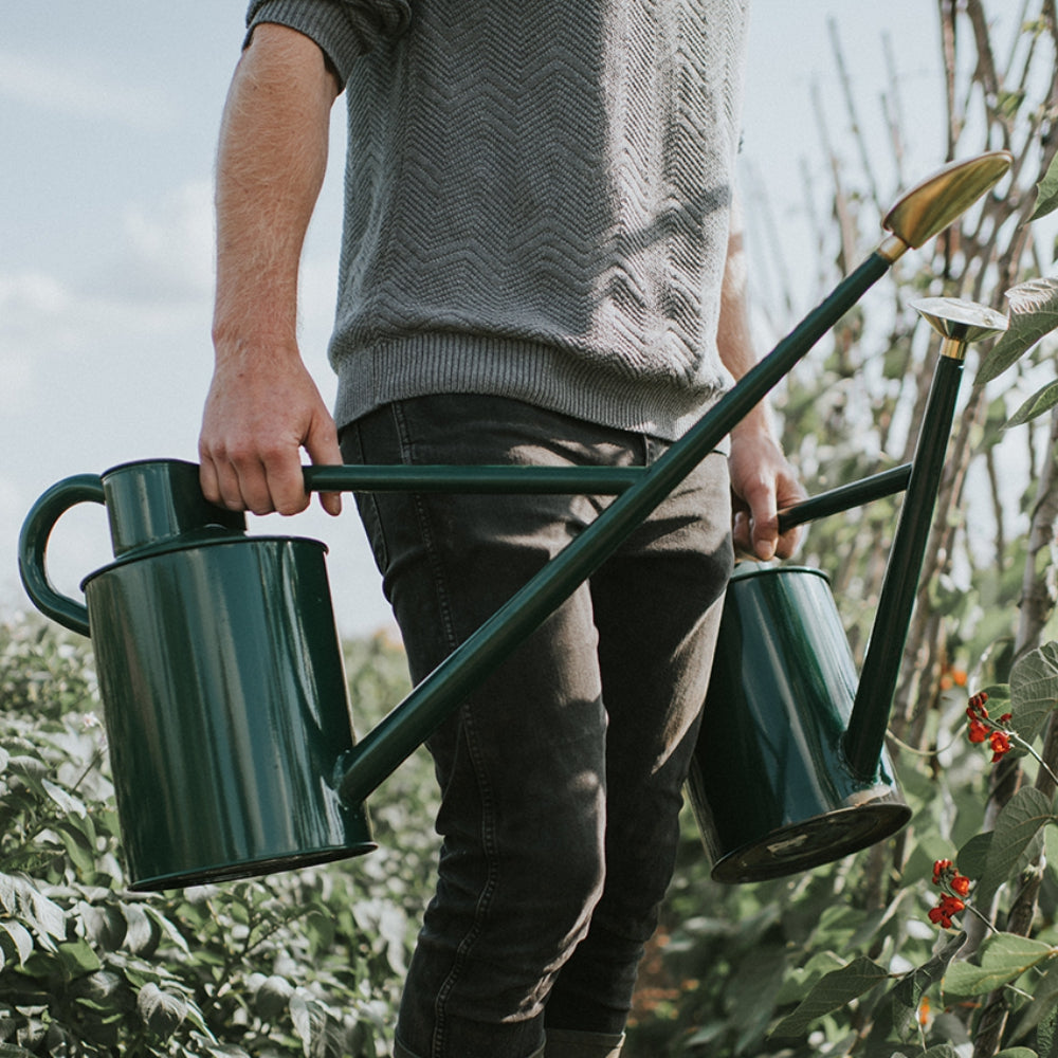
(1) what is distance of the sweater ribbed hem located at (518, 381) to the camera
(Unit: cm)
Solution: 160 cm
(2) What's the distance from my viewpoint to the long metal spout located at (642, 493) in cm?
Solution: 148 cm
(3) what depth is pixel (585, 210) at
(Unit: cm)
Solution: 165 cm
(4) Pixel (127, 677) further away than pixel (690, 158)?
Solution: No
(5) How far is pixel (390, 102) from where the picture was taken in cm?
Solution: 168 cm
